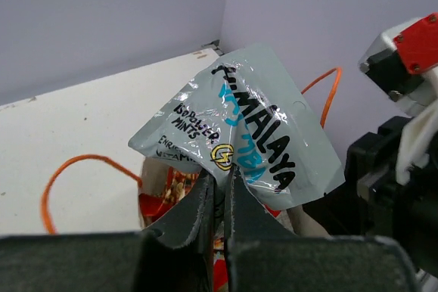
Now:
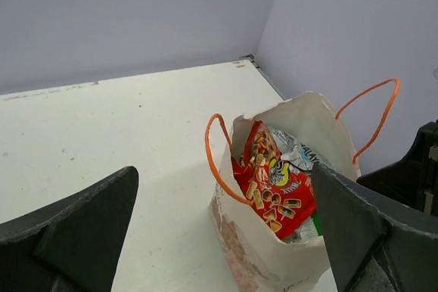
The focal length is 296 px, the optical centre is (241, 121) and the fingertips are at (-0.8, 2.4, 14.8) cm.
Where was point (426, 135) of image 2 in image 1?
[357, 157]
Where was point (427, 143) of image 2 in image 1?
[360, 169]
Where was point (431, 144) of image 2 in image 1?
[364, 172]
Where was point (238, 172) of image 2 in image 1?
[150, 214]
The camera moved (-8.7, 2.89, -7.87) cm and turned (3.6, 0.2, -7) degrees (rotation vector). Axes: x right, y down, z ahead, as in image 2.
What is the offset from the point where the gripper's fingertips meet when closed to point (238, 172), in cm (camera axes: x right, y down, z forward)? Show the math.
Match in image 1: (150, 214)
Lens distortion: small
Without the rotation = (150, 214) rotated by (-3.6, -0.2, 7) degrees = (135, 223)
Parallax in x = 135 − 238 = -103 px
Pixels from centre = 135 − 241 = -106 px
Depth = (focal length × move right − pixels from centre × move ahead) ÷ parallax = (296 × (-8.7) − (-106) × (-7.87)) ÷ (-103) = (-2575.2 − 834.22) ÷ (-103) = -3409.42 ÷ (-103) = 33.1 cm
Right of the camera = (x − centre x) × depth ÷ focal length = (238 − 241) × 33.1 ÷ 296 = -0.3 cm
Down from the camera = (y − centre y) × depth ÷ focal length = (172 − 121) × 33.1 ÷ 296 = 5.7 cm
Offset = (right, down, depth) − fingertips = (-0.3, 5.7, 33.1) − (-0.8, 2.4, 14.8) = (0.5, 3.3, 18.3) cm
Between the fingers? no
